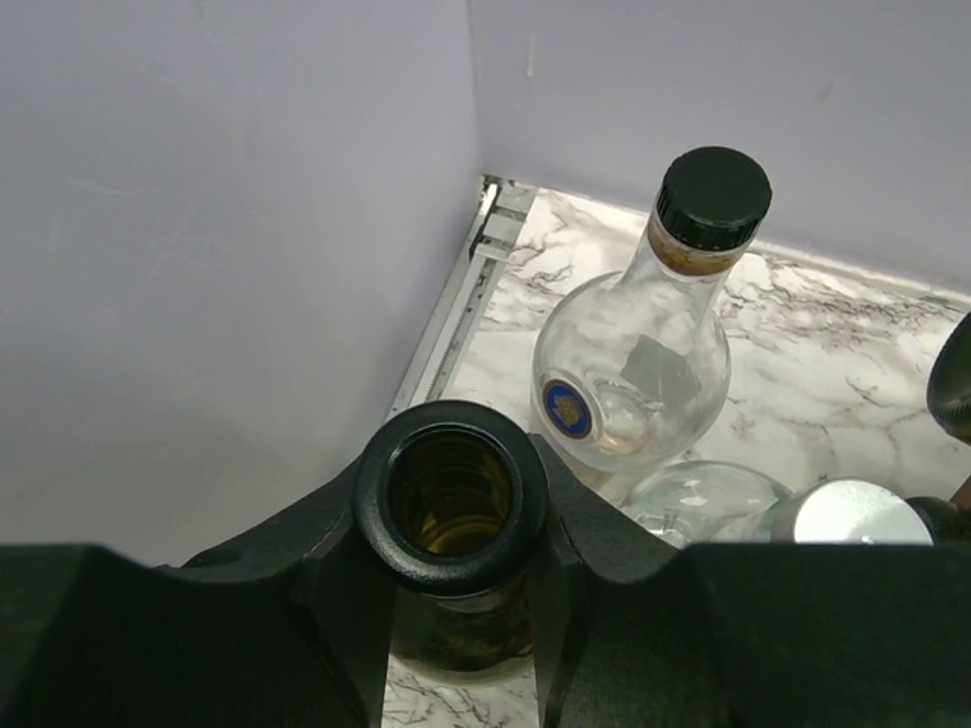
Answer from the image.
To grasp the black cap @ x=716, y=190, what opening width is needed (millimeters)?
28 millimeters wide.
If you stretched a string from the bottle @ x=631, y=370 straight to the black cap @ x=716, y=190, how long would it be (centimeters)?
Just about 9.3 centimeters.
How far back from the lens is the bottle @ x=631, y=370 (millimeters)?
236 millimeters, roughly.
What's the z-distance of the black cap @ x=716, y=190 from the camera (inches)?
It's roughly 6.2 inches from the lens.
